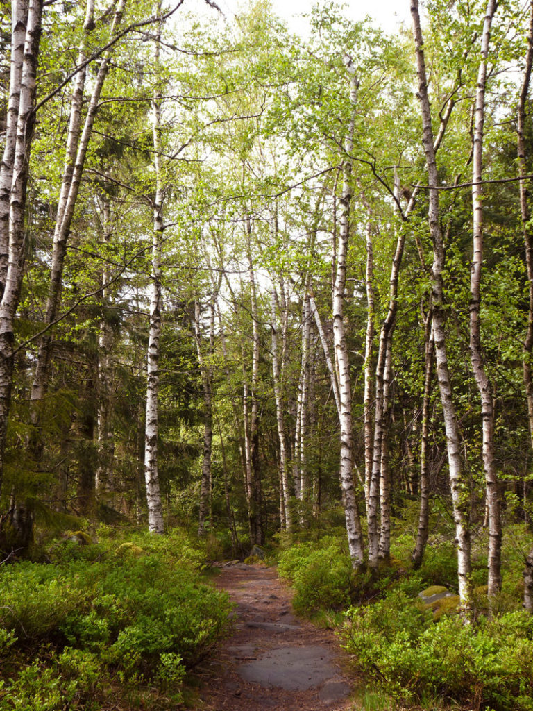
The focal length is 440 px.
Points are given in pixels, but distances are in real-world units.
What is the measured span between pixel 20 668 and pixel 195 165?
35.1 ft

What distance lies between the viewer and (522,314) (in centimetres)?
775

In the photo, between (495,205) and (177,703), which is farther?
(495,205)

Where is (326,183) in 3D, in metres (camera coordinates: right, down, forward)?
(1.39, -3.98, 10.21)

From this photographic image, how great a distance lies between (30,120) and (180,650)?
20.7 ft

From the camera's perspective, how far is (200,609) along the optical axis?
228 inches

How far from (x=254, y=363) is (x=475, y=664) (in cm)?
1244

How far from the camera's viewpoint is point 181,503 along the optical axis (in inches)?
761

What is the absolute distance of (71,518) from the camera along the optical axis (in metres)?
5.81

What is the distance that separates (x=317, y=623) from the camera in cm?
764

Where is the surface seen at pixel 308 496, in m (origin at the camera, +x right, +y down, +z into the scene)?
(1.48, 4.97, 15.51)

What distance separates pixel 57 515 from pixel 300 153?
782cm

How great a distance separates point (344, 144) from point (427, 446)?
6.15 m

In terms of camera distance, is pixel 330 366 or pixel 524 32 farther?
pixel 330 366

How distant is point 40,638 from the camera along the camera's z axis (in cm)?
411

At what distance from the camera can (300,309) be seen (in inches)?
819

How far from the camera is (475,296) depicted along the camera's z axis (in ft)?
19.9

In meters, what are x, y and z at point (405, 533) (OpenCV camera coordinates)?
(3.74, 4.78, 11.83)

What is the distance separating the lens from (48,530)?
297 inches

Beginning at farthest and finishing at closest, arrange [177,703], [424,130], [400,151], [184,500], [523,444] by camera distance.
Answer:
[184,500] → [523,444] → [400,151] → [424,130] → [177,703]

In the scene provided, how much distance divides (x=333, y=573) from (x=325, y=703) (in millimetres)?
3830

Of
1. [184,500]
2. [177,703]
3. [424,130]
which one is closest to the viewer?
[177,703]
